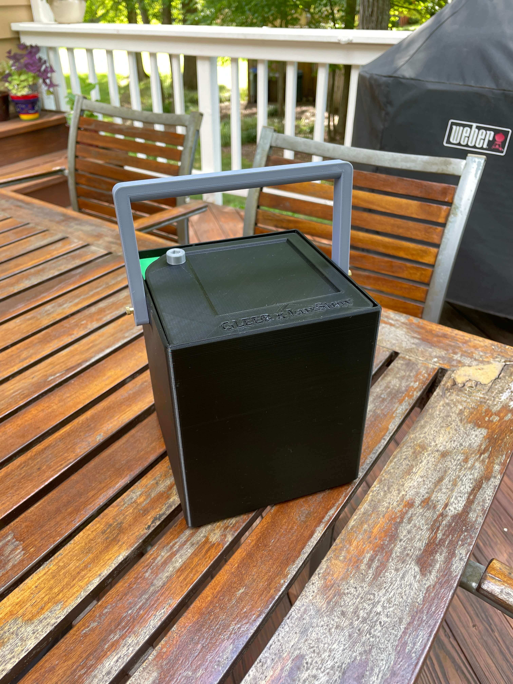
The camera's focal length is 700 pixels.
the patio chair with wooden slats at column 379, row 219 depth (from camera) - 62.8 inches
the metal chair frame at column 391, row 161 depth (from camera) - 60.3 inches
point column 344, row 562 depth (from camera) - 35.6 inches
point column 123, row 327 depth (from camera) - 52.5 inches
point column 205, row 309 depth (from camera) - 33.4 inches
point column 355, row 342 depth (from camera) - 33.8 inches
